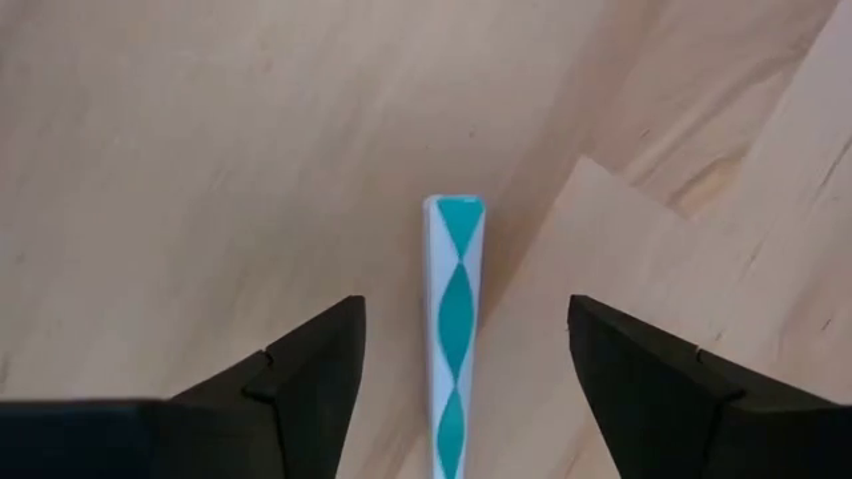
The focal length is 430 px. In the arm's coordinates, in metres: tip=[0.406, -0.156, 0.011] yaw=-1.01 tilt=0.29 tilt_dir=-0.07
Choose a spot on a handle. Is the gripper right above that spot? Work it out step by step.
Handle: at (454, 331)
Going straight down, the gripper lands at: (464, 313)
Error right in the image ≈ -0.003 m
Error up in the image ≈ -0.005 m
Image right, in the arm's axes = (cos(yaw), sin(yaw)) = (cos(-1.01), sin(-1.01)) = (0.532, -0.847)
Image up, in the arm's axes = (-sin(yaw), cos(yaw)) = (0.847, 0.532)
Move = error right × image right + error up × image up = -0.003 × (0.532, -0.847) + (-0.005) × (0.847, 0.532) = (-0.006, 0.000) m
Target = tip + move = (0.406, -0.156) + (-0.006, 0.000) = (0.400, -0.156) m
Distance to move = √((-0.006)² + 0.000²) = 0.006 m
Lined up (within 0.02 m)? 0.006 < 0.02, so yes
